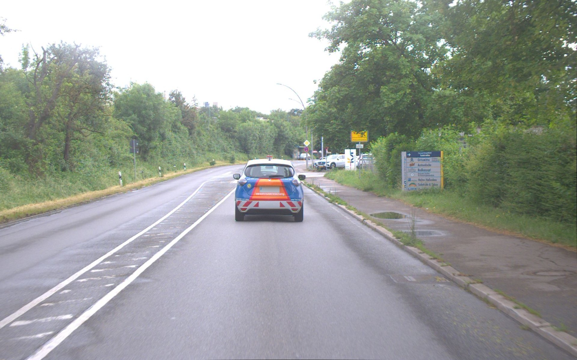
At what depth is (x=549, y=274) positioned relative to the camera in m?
12.8

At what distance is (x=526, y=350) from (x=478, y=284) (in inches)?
151

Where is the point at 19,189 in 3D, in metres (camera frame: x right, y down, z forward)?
(-10.54, 0.52, 40.56)

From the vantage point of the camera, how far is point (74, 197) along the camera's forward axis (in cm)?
4136

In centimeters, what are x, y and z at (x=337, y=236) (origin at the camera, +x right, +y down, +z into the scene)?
(100, 118, 2028)

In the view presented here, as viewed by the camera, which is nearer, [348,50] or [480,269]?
[480,269]

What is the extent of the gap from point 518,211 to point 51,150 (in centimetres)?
2882

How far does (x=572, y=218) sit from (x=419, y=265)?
7.72 m

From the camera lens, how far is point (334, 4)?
4379 cm

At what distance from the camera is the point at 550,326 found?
9187 millimetres

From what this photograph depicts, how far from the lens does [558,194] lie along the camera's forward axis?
21.9m

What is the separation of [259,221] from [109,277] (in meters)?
11.6

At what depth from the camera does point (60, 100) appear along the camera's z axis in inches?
1864

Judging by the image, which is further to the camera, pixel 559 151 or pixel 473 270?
pixel 559 151

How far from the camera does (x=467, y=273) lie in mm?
13397

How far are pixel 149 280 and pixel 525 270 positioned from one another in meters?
4.85

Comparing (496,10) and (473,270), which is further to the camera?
(496,10)

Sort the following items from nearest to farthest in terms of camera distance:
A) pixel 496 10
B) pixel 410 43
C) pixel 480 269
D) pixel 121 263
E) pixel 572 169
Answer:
pixel 480 269, pixel 121 263, pixel 572 169, pixel 496 10, pixel 410 43

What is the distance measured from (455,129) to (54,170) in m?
19.1

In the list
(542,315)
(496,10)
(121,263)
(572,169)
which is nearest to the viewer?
(542,315)

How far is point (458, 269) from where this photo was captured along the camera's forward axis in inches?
546

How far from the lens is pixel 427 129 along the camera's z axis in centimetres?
4331

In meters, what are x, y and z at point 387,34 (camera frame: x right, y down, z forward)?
(4.21, -5.90, 43.01)
